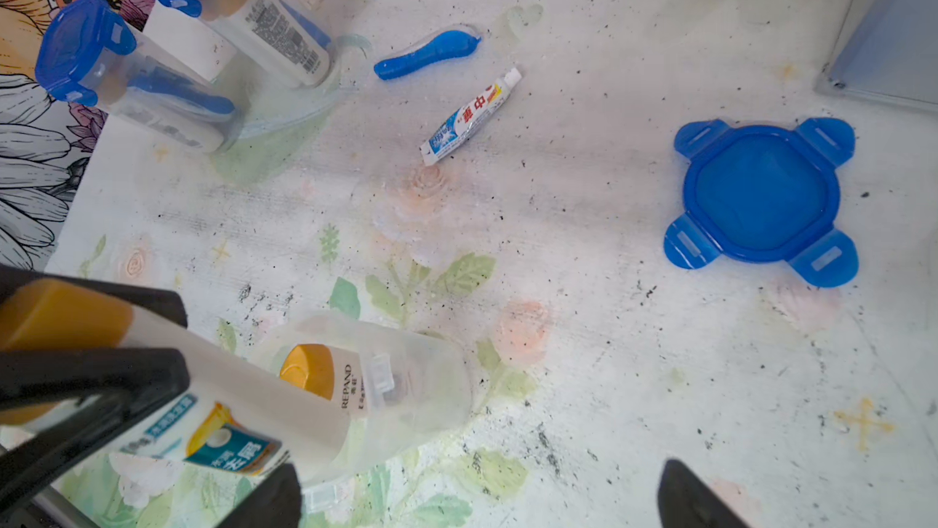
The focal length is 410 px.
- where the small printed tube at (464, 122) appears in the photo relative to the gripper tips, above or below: Above.
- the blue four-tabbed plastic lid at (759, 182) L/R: Right.
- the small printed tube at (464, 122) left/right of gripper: Left.
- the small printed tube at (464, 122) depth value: 14 in.
